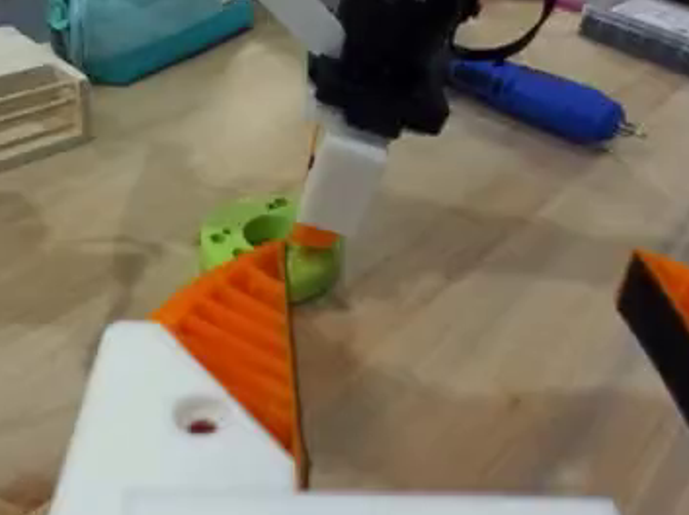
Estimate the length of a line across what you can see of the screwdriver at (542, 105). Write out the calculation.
True size: about 4.4 cm
Edge pixels: (535, 125), (554, 76)
Size in pixels = sqrt((554 - 535)^2 + (125 - 76)^2) = 53 px
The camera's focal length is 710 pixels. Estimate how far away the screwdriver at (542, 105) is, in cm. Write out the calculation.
Depth = focal length * true size / size in pixels = 710 * 4.4 / 53 = 58.9 cm
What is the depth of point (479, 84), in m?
0.646
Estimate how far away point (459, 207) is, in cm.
52.0
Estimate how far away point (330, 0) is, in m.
0.336
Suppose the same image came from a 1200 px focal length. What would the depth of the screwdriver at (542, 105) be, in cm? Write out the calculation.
Depth = focal length * true size / size in pixels = 1200 * 4.4 / 53 = 99.6 cm
